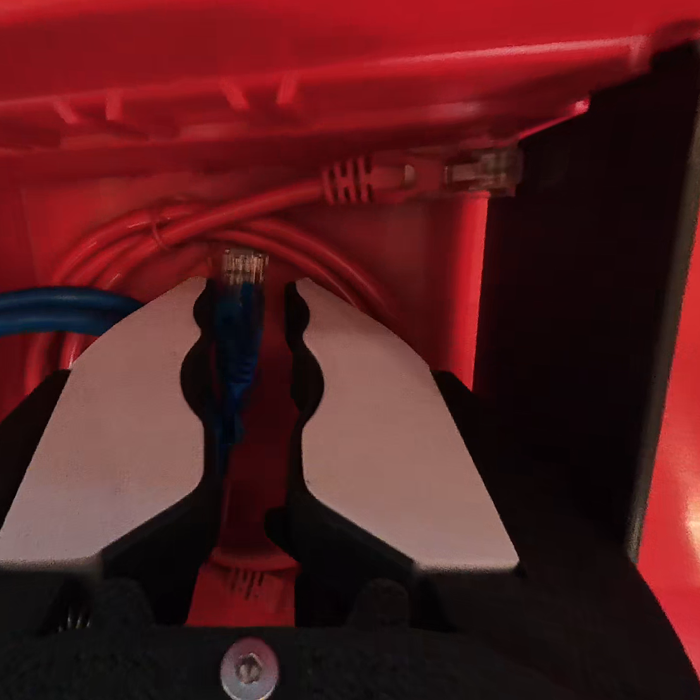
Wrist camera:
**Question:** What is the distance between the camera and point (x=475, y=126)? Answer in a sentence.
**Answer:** The camera sees point (x=475, y=126) at a depth of 92 millimetres.

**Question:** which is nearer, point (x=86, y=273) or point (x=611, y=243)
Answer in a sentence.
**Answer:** Comparing point (x=86, y=273) with point (x=611, y=243), the nearer to the camera is point (x=611, y=243).

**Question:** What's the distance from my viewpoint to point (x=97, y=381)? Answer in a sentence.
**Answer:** In this image, the depth of point (x=97, y=381) is roughly 85 millimetres.

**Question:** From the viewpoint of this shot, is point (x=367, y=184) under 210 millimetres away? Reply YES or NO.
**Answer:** YES

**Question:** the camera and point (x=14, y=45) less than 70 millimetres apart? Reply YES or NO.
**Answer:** YES

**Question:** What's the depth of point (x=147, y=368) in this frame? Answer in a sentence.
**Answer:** From the lens, point (x=147, y=368) is about 89 millimetres away.

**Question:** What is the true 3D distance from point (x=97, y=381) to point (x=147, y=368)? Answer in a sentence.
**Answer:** The direct distance between point (x=97, y=381) and point (x=147, y=368) works out to 9 millimetres.

